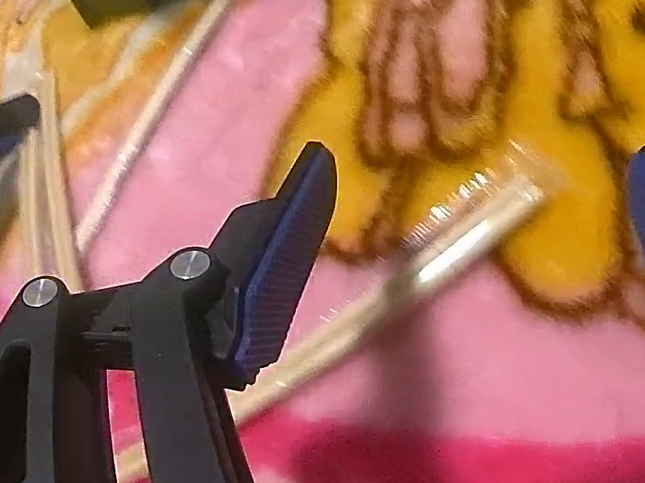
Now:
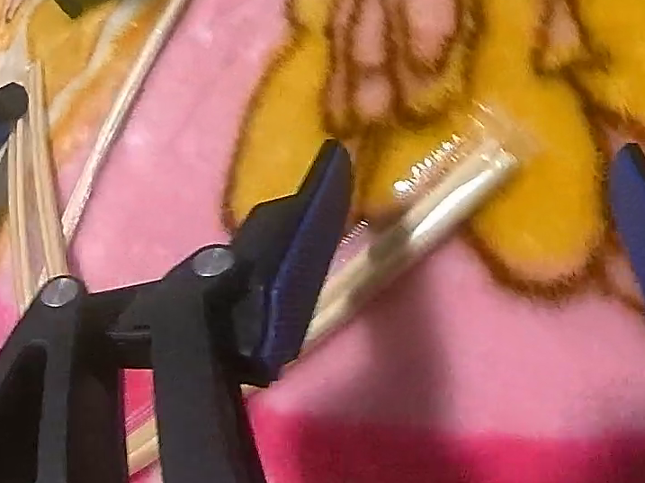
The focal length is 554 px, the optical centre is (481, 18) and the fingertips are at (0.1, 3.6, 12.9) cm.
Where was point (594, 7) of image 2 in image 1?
[616, 61]
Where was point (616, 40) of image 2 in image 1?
[636, 91]
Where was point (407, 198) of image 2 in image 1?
[440, 225]
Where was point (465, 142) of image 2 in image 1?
[497, 176]
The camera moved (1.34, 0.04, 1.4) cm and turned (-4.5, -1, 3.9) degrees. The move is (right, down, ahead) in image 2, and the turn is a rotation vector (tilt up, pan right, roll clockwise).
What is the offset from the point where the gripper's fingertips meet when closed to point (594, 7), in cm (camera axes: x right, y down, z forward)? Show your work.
Same point in image 1: (616, 61)
Lens distortion: small
Without the rotation = (616, 61) rotated by (4.5, 1, -3.9) degrees = (627, 8)
Parallax in x = 627 - 594 = 33 px
Pixels from centre = 627 - 481 = 146 px
Depth = (focal length * move right - pixels from centre * move ahead) / parallax = (554 * 1.34 - 146 * 1.4) / 33 = (742.36 - 204.4) / 33 = 537.96 / 33 = 16.3 cm
Right of the camera = (x - centre x) * depth / focal length = (594 - 481) * 16.3 / 554 = 3.3 cm
Down from the camera = (y - centre y) * depth / focal length = (7 - 18) * 16.3 / 554 = -0.3 cm
From the fingertips = (right, down, depth) - fingertips = (3.3, -0.3, 16.3) - (0.1, 3.6, 12.9) = (3.2, -3.9, 3.4) cm
Between the fingers? no
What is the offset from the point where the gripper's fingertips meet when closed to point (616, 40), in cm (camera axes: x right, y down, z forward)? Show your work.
Same point in image 1: (636, 91)
Lens distortion: small
Without the rotation = (636, 91) rotated by (4.5, 1, -3.9) degrees = (649, 36)
Parallax in x = 649 - 616 = 33 px
Pixels from centre = 649 - 481 = 168 px
Depth = (focal length * move right - pixels from centre * move ahead) / parallax = (554 * 1.34 - 168 * 1.4) / 33 = (742.36 - 235.2) / 33 = 507.16 / 33 = 15.4 cm
Right of the camera = (x - centre x) * depth / focal length = (616 - 481) * 15.4 / 554 = 3.8 cm
Down from the camera = (y - centre y) * depth / focal length = (40 - 18) * 15.4 / 554 = 0.6 cm
From the fingertips = (right, down, depth) - fingertips = (3.8, 0.6, 15.4) - (0.1, 3.6, 12.9) = (3.7, -3.0, 2.5) cm
Between the fingers? no
